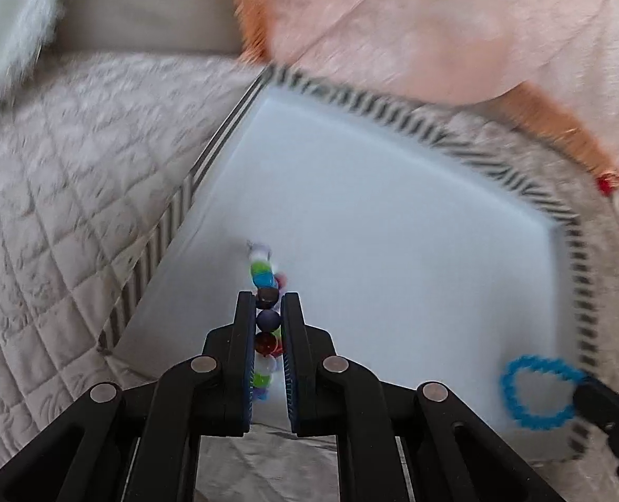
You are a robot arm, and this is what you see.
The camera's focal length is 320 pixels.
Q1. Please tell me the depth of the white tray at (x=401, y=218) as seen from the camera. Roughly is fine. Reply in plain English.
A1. In this image, the depth of the white tray at (x=401, y=218) is roughly 225 mm.

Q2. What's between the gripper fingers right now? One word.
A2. Beads

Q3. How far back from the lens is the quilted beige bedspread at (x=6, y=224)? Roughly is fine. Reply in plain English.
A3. The range from the camera to the quilted beige bedspread at (x=6, y=224) is 150 mm.

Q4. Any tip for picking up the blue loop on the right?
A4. Pinch it gently, don't stretch it

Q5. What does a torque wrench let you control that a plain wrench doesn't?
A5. How tightly a fastener is turned

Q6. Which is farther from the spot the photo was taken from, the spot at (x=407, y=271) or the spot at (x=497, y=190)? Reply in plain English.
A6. Looking at the spot at (x=407, y=271) and the spot at (x=497, y=190), the one further back is the spot at (x=497, y=190).

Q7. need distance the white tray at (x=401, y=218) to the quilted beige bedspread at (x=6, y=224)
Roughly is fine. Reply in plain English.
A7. Measured in 3D, the distance from the white tray at (x=401, y=218) to the quilted beige bedspread at (x=6, y=224) is 283 mm.

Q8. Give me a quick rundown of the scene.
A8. A shallow white tray or box lid with a striped rim lies on a quilted, light-coloured cover. Strings of beads are in view, one multicoloured near the dark gripper fingers and one blue at the right, where part of another dark tool shows. A pinkish fabric with an orange edge is spread along the top.

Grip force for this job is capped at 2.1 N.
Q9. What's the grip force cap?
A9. 2.1 N

